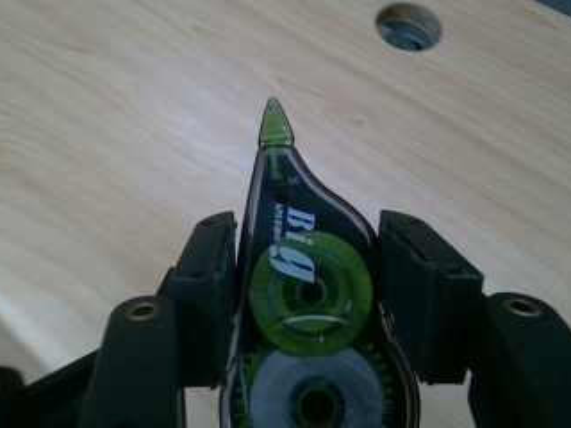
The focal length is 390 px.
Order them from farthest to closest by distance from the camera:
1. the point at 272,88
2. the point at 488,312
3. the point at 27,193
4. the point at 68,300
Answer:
the point at 272,88 → the point at 27,193 → the point at 68,300 → the point at 488,312

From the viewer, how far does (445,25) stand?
0.291m

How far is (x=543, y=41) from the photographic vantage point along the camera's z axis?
289 mm

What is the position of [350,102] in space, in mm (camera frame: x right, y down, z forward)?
(43, -74, 258)

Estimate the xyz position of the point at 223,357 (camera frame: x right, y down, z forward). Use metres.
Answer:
(-0.012, 0.027, 0.074)

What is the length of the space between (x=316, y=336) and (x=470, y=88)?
24.9 centimetres

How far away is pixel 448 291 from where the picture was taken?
69 mm

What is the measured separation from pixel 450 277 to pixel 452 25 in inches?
11.26

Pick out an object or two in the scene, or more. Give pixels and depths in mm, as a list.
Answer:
- correction tape dispenser (295, 295): 83 mm

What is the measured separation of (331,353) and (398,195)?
16.8 cm

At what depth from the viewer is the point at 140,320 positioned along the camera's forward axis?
0.062 metres

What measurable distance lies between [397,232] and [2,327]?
0.206m

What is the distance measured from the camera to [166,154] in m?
0.235

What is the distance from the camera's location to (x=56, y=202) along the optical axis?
0.219m

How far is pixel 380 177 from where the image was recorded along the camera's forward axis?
0.238 m

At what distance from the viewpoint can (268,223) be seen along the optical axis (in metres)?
0.083

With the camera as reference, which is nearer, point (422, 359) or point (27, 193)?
point (422, 359)

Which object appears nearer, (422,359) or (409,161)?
(422,359)
